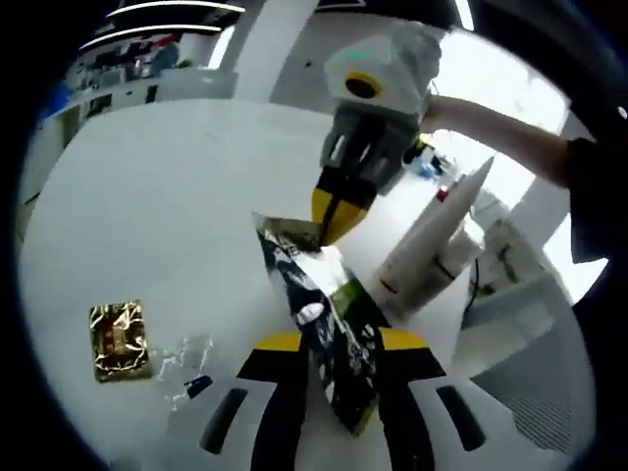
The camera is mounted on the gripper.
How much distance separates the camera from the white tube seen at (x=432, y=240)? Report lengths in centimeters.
Approximately 15.5 centimeters.

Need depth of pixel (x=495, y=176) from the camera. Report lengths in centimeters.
Approximately 173.3 centimeters.

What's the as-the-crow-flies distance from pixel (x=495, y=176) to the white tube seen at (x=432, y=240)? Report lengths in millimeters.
Approximately 2455 millimeters.

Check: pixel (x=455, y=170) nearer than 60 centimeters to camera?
No.

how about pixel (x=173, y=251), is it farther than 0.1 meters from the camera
Yes.

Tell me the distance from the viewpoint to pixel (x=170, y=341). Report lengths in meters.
Approximately 0.103 meters.

